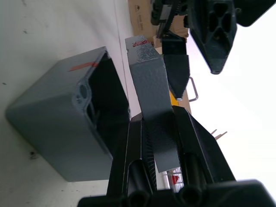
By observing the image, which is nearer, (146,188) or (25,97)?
(146,188)

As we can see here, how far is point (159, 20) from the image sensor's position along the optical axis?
0.166 metres

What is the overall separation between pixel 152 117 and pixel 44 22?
10.0 centimetres

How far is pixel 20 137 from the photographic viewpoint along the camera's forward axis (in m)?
0.087

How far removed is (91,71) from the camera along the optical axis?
0.097m

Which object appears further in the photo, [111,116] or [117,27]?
[117,27]

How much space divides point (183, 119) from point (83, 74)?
5.8 cm

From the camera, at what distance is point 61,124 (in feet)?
0.282

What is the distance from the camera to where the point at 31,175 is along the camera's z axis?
9.2 centimetres

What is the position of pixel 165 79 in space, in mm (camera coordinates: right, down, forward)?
(13, -11, 77)

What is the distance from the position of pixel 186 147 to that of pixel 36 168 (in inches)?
3.35

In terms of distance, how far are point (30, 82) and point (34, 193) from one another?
0.207ft

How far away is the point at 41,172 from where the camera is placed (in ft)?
0.324

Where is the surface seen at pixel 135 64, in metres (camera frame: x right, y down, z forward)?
(-0.001, -0.017, 0.075)

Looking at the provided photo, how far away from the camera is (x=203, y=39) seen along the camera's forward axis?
0.345ft

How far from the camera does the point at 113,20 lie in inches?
12.57

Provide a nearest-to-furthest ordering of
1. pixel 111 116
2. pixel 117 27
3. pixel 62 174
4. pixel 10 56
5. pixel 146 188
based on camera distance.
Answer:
pixel 146 188, pixel 10 56, pixel 62 174, pixel 111 116, pixel 117 27
